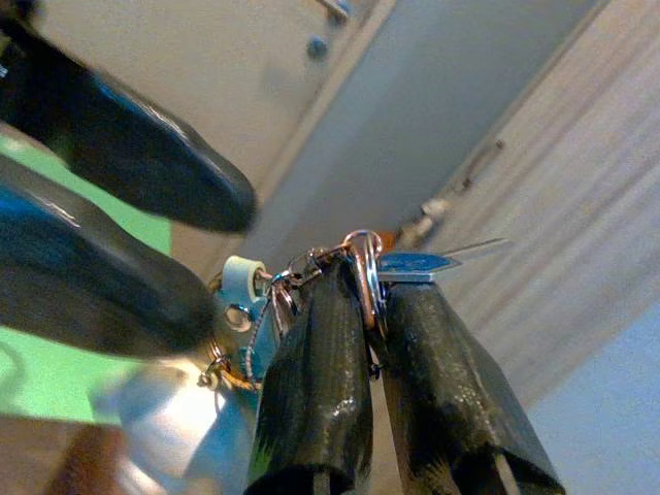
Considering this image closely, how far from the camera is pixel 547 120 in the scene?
0.729 metres

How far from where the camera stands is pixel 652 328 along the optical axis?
0.295 m

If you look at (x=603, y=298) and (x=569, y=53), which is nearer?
(x=603, y=298)

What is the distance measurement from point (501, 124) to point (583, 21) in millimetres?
236

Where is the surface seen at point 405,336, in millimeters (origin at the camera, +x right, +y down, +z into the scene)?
(13, 16, 70)

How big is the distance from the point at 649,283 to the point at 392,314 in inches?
20.59

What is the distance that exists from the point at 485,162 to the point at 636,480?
0.645m

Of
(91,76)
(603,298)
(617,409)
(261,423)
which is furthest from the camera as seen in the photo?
(603,298)

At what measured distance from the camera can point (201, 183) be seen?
0.383 feet

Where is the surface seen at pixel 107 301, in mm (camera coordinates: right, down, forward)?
(-41, 11, 78)

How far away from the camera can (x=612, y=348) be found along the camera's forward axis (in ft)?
1.021

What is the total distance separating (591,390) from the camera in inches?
12.17

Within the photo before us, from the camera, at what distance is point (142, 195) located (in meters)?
0.123

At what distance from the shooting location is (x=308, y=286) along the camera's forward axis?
0.081 m

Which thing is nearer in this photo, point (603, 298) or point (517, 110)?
point (603, 298)

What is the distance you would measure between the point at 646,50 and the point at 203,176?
0.764 meters

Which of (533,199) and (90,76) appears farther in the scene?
(533,199)

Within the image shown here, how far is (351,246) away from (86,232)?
0.048 metres

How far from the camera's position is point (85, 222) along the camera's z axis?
73 millimetres

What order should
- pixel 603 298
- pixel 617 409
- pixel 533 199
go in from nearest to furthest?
pixel 617 409, pixel 603 298, pixel 533 199

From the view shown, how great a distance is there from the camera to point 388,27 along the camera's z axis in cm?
96.6

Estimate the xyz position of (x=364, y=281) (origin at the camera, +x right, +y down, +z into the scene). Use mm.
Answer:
(7, 7, 81)

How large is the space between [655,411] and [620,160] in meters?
0.412
